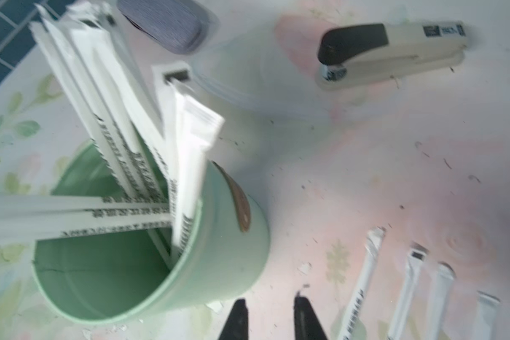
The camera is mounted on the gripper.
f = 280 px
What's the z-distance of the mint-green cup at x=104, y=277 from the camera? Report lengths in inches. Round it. 8 in
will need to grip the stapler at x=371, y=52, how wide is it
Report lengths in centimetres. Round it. 6 cm
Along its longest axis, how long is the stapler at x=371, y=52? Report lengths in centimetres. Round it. 15 cm
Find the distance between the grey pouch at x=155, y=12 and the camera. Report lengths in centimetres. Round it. 40 cm
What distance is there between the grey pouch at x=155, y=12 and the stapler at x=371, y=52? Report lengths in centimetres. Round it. 30 cm
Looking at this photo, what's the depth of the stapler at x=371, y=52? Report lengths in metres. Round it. 0.29 m
